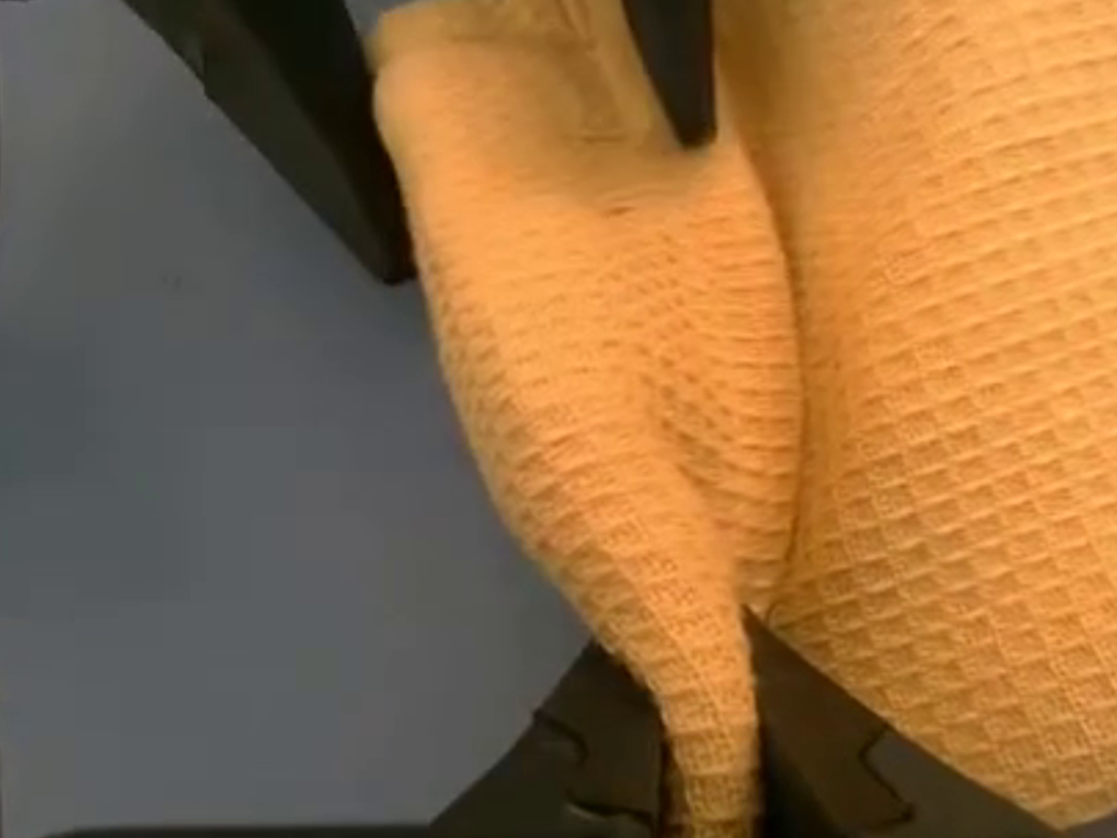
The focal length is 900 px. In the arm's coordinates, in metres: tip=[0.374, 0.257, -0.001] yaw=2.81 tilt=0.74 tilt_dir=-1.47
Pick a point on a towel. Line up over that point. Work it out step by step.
Towel: at (696, 709)
Going straight down, the gripper lands at: (692, 637)
Gap right in the image: about 0.009 m
Gap up in the image: about -0.010 m
Image right, in the arm's axes = (cos(yaw), sin(yaw)) = (cos(2.81), sin(2.81)) = (-0.946, 0.326)
Image up, in the arm's axes = (-sin(yaw), cos(yaw)) = (-0.326, -0.946)
Move = gap right * image right + gap up * image up = 0.009 * (-0.946, 0.326) + (-0.010) * (-0.326, -0.946) = (-0.005, 0.012) m
Goal = tip + move = (0.374, 0.257) + (-0.005, 0.012) = (0.369, 0.269) m
Distance to move = sqrt((-0.005)^2 + 0.012^2) = 0.013 m
Already lined up (within 0.02 m)? 0.013 < 0.02, so yes
